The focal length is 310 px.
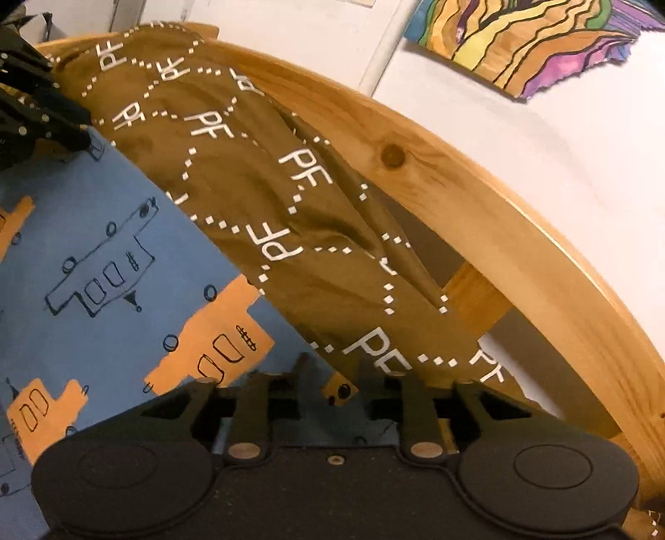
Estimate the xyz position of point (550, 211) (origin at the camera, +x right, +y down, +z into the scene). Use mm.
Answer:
(168, -61, 198)

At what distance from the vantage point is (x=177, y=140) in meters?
0.175

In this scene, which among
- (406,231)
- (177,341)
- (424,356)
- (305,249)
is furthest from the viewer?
(406,231)

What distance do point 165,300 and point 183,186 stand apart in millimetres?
76

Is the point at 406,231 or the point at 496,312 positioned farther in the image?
the point at 406,231

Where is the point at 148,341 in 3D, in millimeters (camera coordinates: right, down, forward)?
(-103, 29, 147)

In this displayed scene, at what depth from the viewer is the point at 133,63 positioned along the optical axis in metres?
0.182

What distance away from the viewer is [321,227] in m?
0.204

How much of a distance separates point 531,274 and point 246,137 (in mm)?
210

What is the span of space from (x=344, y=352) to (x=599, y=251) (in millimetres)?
211

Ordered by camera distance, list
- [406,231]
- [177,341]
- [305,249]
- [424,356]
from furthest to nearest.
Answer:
[406,231] → [305,249] → [424,356] → [177,341]

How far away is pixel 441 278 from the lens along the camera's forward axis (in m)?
0.220

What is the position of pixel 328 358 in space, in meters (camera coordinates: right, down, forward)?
(-0.005, 0.041, 0.177)

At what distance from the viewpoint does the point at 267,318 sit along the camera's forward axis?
0.564ft

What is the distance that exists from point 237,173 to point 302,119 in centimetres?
9.4

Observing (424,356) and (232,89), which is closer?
(424,356)

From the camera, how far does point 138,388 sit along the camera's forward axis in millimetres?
133

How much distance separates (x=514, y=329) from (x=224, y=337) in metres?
0.189

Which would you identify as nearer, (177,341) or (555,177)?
(177,341)

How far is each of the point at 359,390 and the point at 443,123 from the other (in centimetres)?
22.6

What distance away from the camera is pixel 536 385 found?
0.186 meters

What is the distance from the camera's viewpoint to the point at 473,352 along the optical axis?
0.598 feet

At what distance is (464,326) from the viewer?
0.649ft
